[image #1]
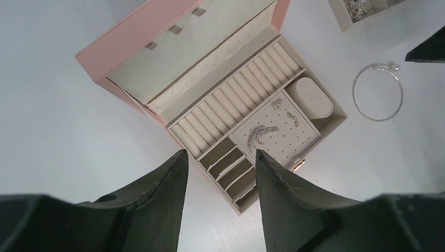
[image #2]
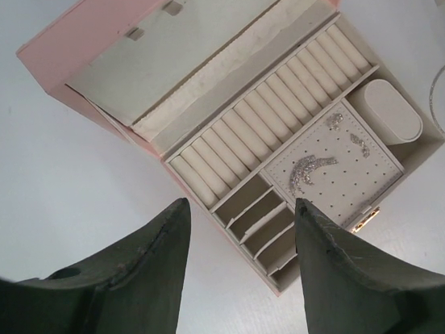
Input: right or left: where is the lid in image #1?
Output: right
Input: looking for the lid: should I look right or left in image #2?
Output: right
